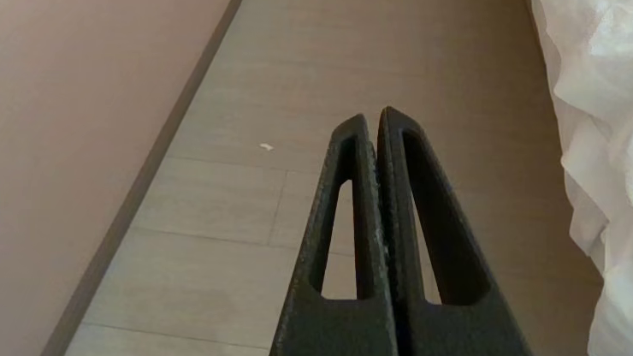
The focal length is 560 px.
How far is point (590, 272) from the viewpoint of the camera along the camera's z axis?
0.964 metres

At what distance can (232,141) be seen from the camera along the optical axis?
1157 millimetres

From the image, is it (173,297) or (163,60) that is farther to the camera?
(163,60)

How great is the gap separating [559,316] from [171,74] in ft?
2.764

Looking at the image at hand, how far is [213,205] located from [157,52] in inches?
12.07

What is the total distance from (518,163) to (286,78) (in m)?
0.554

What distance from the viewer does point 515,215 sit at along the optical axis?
3.445ft

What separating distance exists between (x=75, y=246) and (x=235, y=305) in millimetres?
260

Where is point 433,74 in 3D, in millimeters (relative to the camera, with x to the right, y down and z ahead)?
(283, -249, 1325)

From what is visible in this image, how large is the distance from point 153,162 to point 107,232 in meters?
0.187

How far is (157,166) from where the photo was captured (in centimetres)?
109.5

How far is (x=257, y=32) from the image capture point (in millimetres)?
1430

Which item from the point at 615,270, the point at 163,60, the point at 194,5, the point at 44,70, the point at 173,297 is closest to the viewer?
the point at 615,270

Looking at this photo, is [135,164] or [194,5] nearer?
[135,164]

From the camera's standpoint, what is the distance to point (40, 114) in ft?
2.337

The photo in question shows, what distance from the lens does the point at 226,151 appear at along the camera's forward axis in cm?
113.7

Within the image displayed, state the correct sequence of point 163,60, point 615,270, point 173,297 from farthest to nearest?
point 163,60, point 173,297, point 615,270

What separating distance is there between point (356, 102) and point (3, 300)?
79.8 centimetres

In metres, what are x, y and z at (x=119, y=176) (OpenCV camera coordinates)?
(-0.336, -0.003, 0.957)

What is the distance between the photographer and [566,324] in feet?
2.955

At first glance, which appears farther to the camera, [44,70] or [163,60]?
[163,60]

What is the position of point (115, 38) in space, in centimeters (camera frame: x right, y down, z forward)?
(-31.8, -22.3, 88.0)

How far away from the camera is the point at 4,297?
2.283 feet
